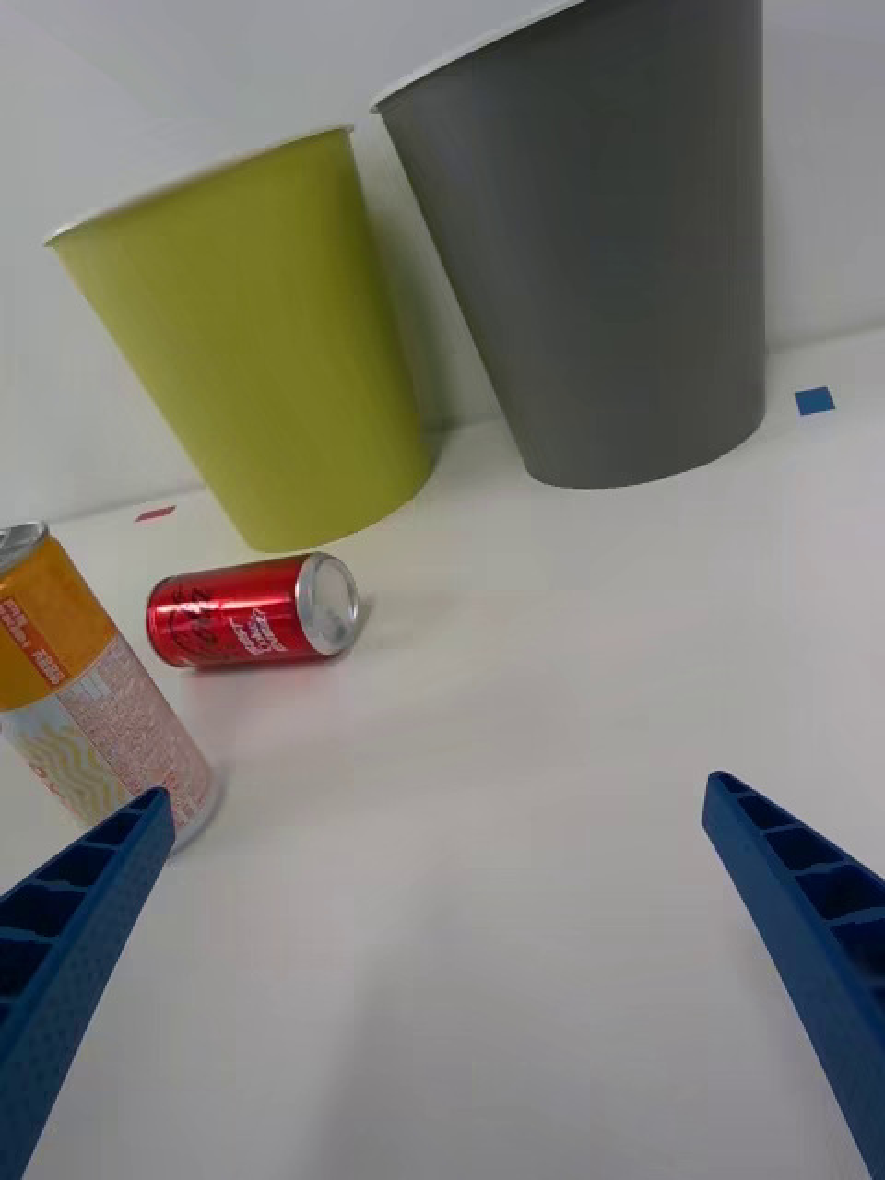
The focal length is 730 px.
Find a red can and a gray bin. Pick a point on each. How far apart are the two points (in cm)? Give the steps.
Red can: at (253, 611), depth ≈ 34.8 cm
Gray bin: at (594, 236), depth ≈ 34.6 cm
Gap across the image ≈ 24.4 cm
Depth gap = 34.8 − 34.6 = 0.2 cm
Straight-line distance = √(gap across the image² + depth gap²) = √(24.4² + 0.2²) = 24.4 cm
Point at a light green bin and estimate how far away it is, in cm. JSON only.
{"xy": [255, 338], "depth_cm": 42.0}
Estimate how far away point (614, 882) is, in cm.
21.5
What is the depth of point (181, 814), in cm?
28.1
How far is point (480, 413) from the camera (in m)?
0.601
